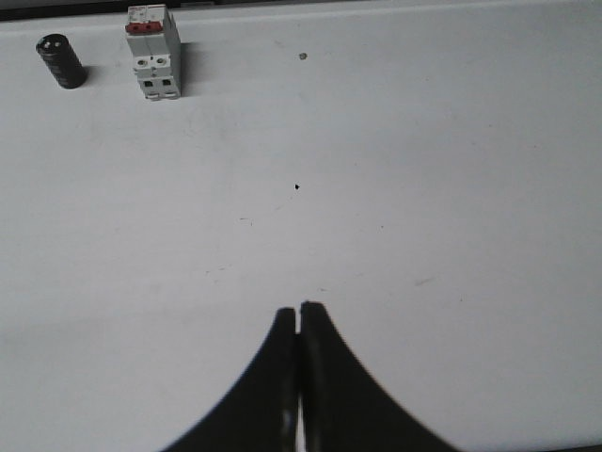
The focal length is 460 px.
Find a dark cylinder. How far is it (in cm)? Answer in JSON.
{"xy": [53, 47], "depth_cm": 44.5}
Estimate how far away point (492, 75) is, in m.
0.489
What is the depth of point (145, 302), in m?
0.372
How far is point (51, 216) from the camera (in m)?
0.411
